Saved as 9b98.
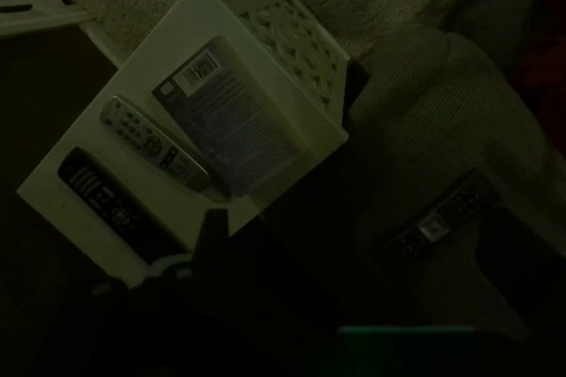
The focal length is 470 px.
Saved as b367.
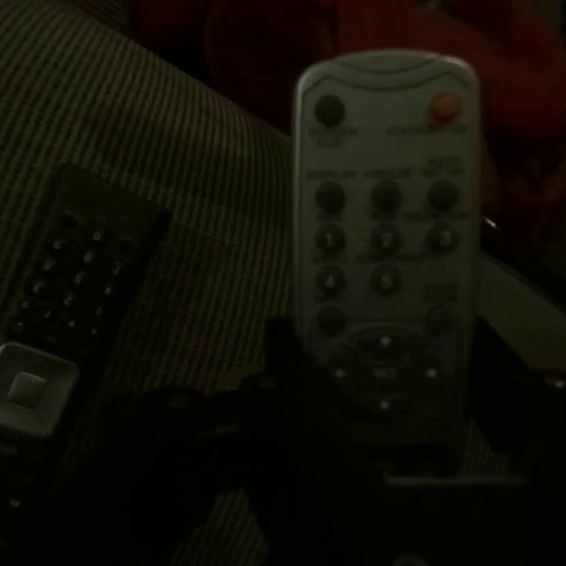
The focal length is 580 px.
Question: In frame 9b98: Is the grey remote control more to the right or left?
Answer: Left

